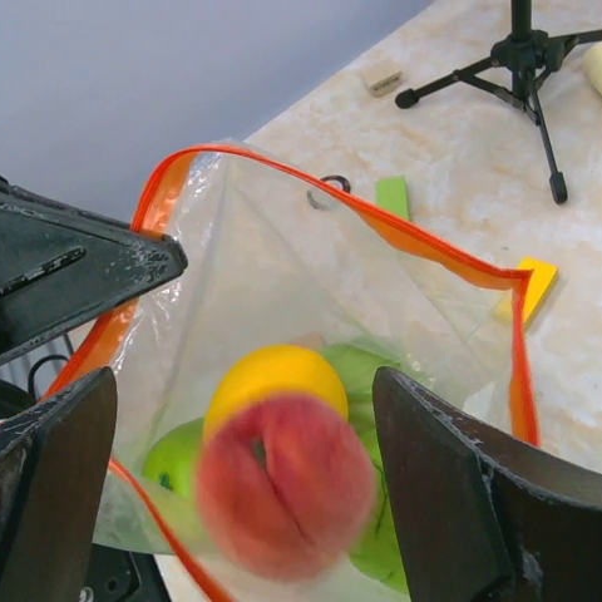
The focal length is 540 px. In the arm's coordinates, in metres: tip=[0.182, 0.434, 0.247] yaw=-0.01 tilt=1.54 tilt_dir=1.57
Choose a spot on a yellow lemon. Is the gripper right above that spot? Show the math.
Yellow lemon: at (280, 369)
Where the gripper would land: (305, 456)
Gap right in the picture: about -0.018 m
Gap up in the picture: about 0.057 m
Picture right, in the arm's axes = (cos(yaw), sin(yaw)) = (cos(-0.01), sin(-0.01)) = (1.000, -0.010)
Picture up, in the arm's axes = (-sin(yaw), cos(yaw)) = (0.010, 1.000)
Move = gap right * picture right + gap up * picture up = -0.018 * (1.000, -0.010) + 0.057 * (0.010, 1.000) = (-0.017, 0.057) m
Goal = tip + move = (0.182, 0.434) + (-0.017, 0.057) = (0.165, 0.491) m
Length of the move = sqrt((-0.017)^2 + 0.057^2) = 0.059 m
Lined up (within 0.02 m)? 0.059 >= 0.02, so no
